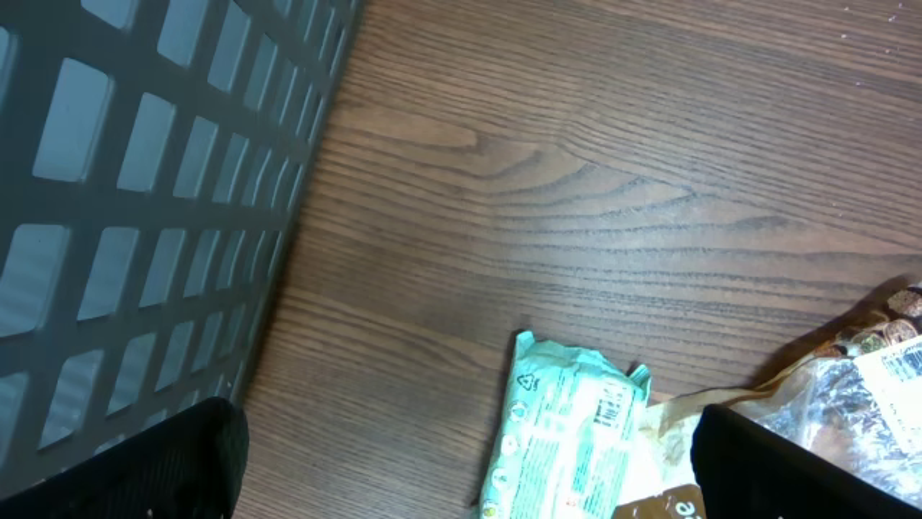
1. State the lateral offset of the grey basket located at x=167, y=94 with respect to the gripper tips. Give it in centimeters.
8.2 centimetres left.
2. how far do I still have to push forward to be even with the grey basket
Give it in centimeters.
6.6 centimetres.
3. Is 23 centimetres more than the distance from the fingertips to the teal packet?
Yes.
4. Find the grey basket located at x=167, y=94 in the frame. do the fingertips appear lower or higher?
Lower.
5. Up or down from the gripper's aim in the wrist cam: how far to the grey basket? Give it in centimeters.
5.7 centimetres up.
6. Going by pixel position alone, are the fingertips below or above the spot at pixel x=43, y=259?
Below.
